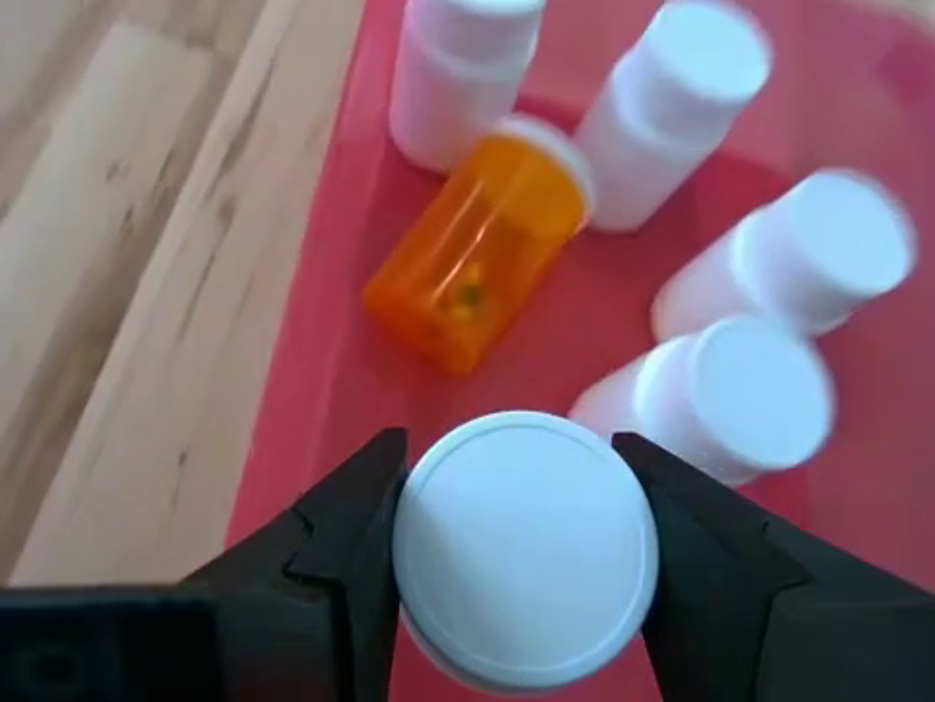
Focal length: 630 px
Across the image, toward the translucent orange bottle @ x=450, y=285, which way does the white bottle @ x=688, y=75 need to go? Left or right?
Answer:
left
Would the gripper, opening to 20 mm, be wide enough for the translucent orange bottle @ x=450, y=285?
Answer:
no
Direction in the image for moving the white bottle @ x=688, y=75 to the translucent orange bottle @ x=450, y=285? Answer up or down.
Answer:
down
